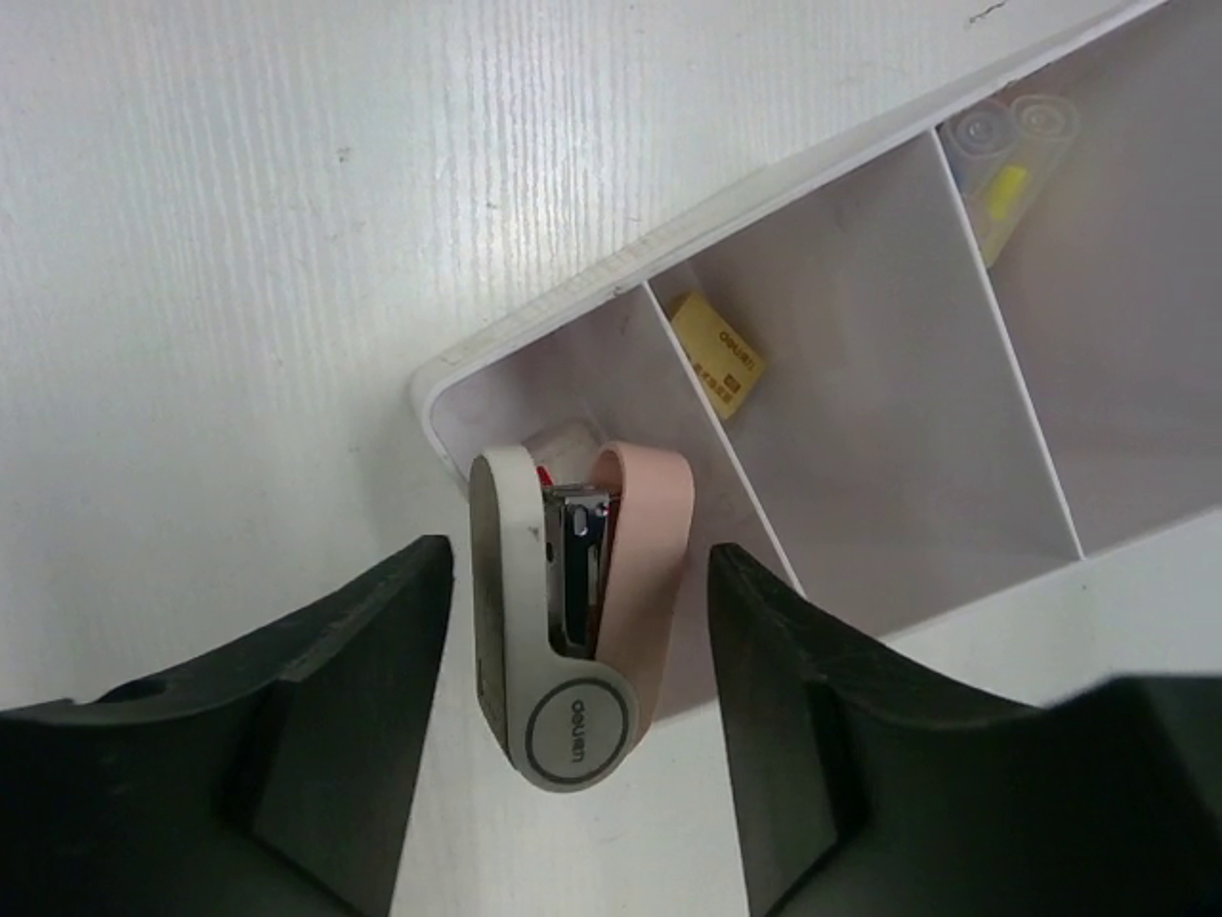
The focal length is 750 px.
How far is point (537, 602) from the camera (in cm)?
12.3
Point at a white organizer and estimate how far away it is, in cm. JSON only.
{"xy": [957, 428], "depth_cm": 15.9}
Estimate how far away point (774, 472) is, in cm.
24.7
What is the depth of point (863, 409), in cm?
18.8
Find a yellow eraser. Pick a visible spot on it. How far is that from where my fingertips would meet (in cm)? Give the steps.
Where the fingertips would meet: pixel (575, 555), depth ≈ 14.9 cm
Yellow eraser: pixel (728, 367), depth ≈ 21.3 cm
Ahead = object depth - fingertip depth = 21.3 - 14.9 = 6.4 cm
Right of the fingertips ≈ 4.1 cm
Down from the fingertips ≈ -4.6 cm
Total distance = √(ahead² + right² + down²) = √(6.4² + 4.1² + (-4.6)²) = 8.9 cm
